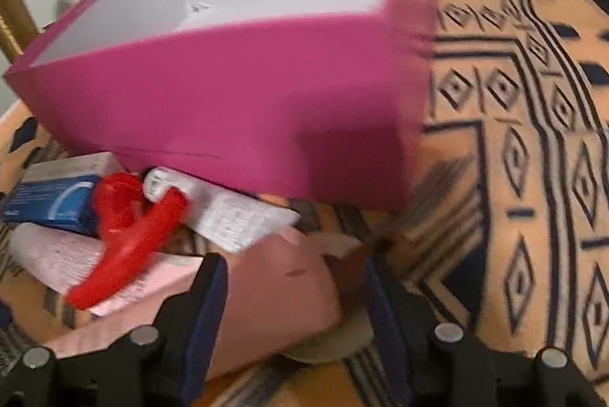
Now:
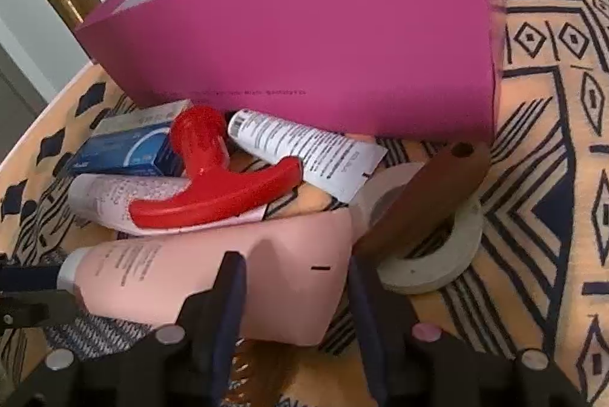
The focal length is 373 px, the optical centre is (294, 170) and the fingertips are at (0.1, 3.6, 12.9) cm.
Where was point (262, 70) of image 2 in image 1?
[182, 128]
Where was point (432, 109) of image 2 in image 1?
[342, 178]
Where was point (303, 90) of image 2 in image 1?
[219, 154]
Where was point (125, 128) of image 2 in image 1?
[52, 177]
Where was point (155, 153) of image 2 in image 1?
[78, 209]
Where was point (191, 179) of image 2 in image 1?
[107, 245]
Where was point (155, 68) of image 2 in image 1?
[77, 121]
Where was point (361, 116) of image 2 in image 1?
[277, 178]
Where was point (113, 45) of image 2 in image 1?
[37, 94]
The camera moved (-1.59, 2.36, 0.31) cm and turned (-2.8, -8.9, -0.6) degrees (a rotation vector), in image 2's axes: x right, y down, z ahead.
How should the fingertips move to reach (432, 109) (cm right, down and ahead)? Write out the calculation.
Match in image 1: (342, 178)
Lens distortion: small
With the camera's turn undone = (342, 178) rotated by (2.8, 8.9, 0.6) degrees = (403, 161)
Disparity in y = 161 - 109 = 52 px
Pixels from centre = 161 - 170 = -9 px
Depth = (focal length · move down - pixels from centre · move ahead) / disparity = (373 · 2.36 - (-9) · 0.31) / 52 = (880.28 - (-2.79)) / 52 = 883.07 / 52 = 17.0 cm
Right of the camera ≈ 6.7 cm
Down from the camera ≈ -2.9 cm
From the fingertips = (right, down, depth) - fingertips = (6.7, -2.9, 17.0) - (0.1, 3.6, 12.9) = (6.6, -6.5, 4.1) cm
Would the fingertips close on that exact spot? no
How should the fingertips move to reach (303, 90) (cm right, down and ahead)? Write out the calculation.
Match in image 1: (219, 154)
Lens distortion: small
With the camera's turn undone = (219, 154) rotated by (2.8, 8.9, 0.6) degrees = (278, 136)
Disparity in y = 136 - 90 = 46 px
Pixels from centre = 136 - 170 = -34 px
Depth = (focal length · move down - pixels from centre · move ahead) / disparity = (373 · 2.36 - (-34) · 0.31) / 46 = (880.28 - (-10.54)) / 46 = 890.82 / 46 = 19.4 cm
Right of the camera = (x - centre x) · depth / focal length = (303 - 294) · 19.4 / 373 = 0.5 cm
Down from the camera = (y - centre y) · depth / focal length = (90 - 170) · 19.4 / 373 = -4.2 cm
From the fingertips = (right, down, depth) - fingertips = (0.5, -4.2, 19.4) - (0.1, 3.6, 12.9) = (0.4, -7.8, 6.5) cm
Would the fingertips close on that exact spot? no
